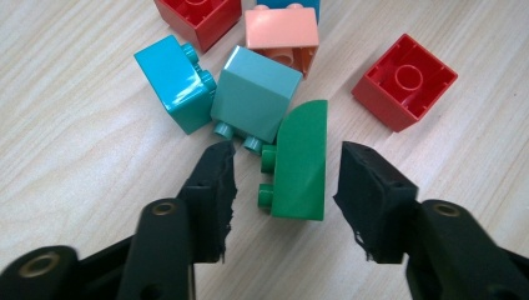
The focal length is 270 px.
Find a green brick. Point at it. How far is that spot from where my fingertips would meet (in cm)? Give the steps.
Where the fingertips would meet: pixel (287, 168), depth ~ 11.4 cm
Green brick: pixel (301, 163), depth ~ 10.7 cm
Forward = object depth - fingertip depth = 10.7 - 11.4 = -0.7 cm
Right of the fingertips ~ 0.5 cm
Down from the fingertips ~ -0.2 cm
Distance = sqrt(forward**2 + right**2 + down**2) = sqrt((-0.7)**2 + 0.5**2 + (-0.2)**2) = 0.9 cm
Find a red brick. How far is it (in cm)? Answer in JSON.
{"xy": [404, 80], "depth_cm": 12.9}
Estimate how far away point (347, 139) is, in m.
0.140
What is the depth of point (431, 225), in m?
0.061
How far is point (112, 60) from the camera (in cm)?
14.8
